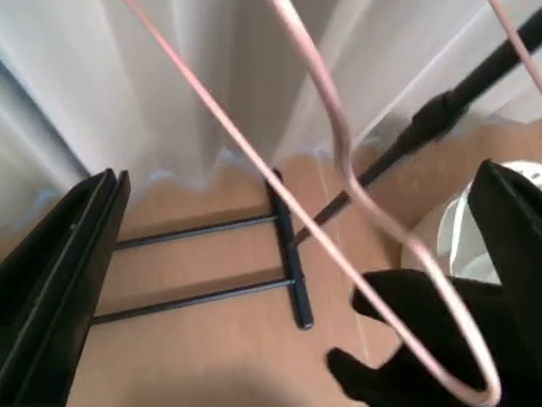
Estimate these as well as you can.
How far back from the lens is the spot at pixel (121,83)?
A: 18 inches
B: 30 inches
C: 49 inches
B
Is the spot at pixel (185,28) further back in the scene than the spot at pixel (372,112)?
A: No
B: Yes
A
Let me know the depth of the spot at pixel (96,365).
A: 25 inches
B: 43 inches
B
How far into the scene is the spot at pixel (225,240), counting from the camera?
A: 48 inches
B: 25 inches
A
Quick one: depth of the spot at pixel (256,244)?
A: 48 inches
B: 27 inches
A
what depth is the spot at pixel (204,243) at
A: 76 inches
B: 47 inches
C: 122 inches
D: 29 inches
B
